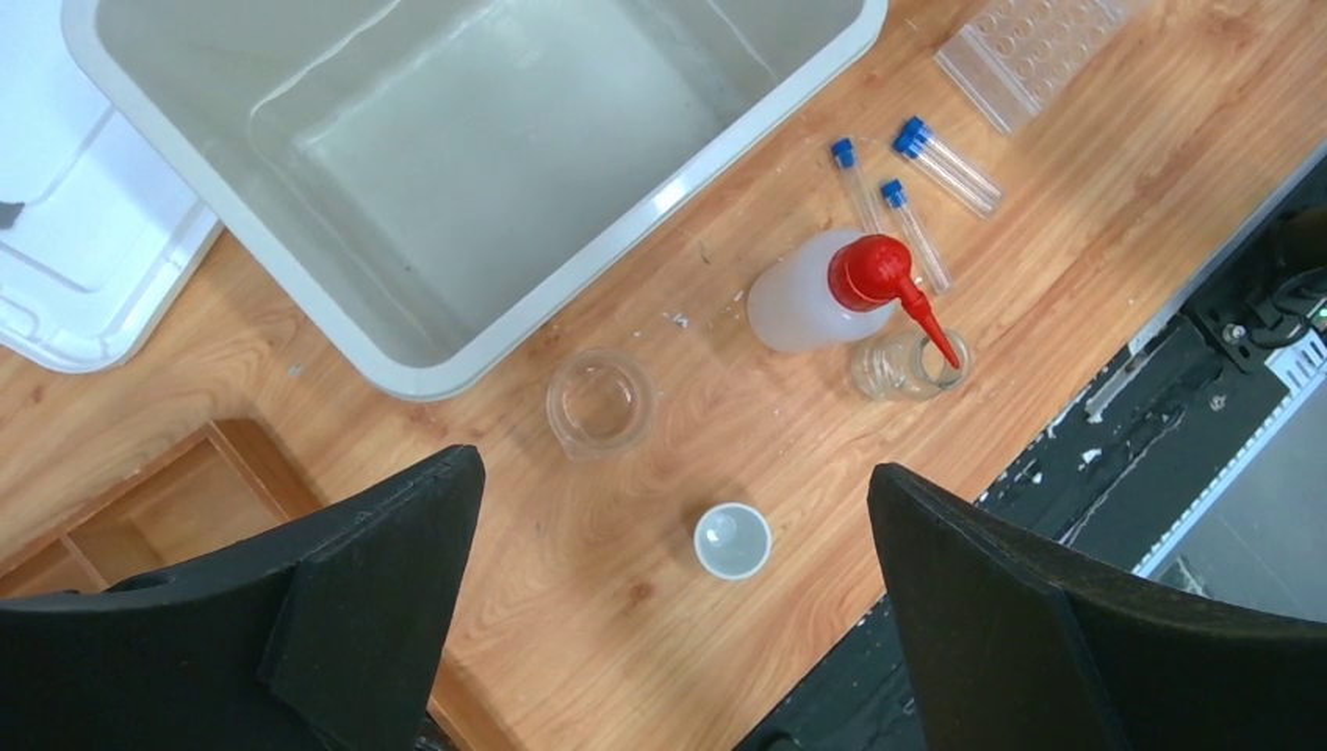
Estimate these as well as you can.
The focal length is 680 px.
From where the camera stands, is the bottle at (822, 301) or the tiny white cup closer? Reply in plain English.
The bottle sits closer.
From this photo, how wide is the tiny white cup in inches? A rough figure will do. Reply in plain English.
The tiny white cup: about 2 inches.
I want to know how far the tiny white cup at (734, 538) is from the bottle at (822, 301). Use inches. A rough figure will do. Reply in plain English.
It's about 6 inches.
